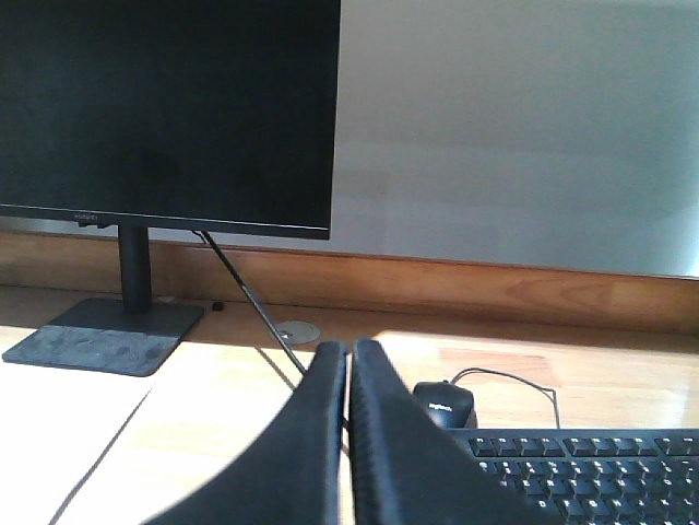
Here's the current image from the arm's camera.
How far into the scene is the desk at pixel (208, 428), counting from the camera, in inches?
20.0 inches
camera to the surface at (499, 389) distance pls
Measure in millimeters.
591 millimeters
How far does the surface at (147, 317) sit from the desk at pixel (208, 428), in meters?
0.247 meters
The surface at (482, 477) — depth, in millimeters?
70 millimeters
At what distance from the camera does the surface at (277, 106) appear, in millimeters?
548 millimeters
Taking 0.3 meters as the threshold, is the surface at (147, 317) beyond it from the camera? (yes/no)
Yes
